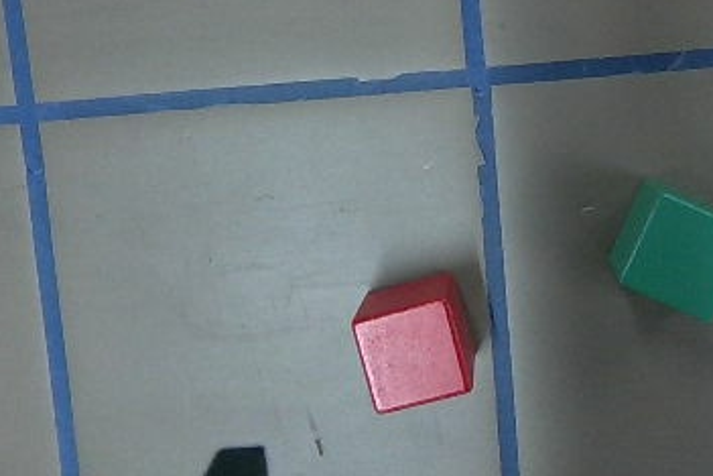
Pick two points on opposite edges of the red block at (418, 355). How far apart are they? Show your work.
Real size ≈ 6.1 cm
Edges: (400, 286), (431, 402)
Size in pixels = √((431 - 400)² + (402 - 286)²) = 120 px
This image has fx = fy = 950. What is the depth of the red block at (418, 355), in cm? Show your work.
Depth = focal length × real size / size in pixels = 950 × 6.1 / 120 = 48.3 cm
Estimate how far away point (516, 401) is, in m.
0.517
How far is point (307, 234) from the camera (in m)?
0.506
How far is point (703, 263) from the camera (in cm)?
44.9
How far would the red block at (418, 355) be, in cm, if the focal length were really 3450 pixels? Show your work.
Depth = focal length × real size / size in pixels = 3450 × 6.1 / 120 = 175.4 cm
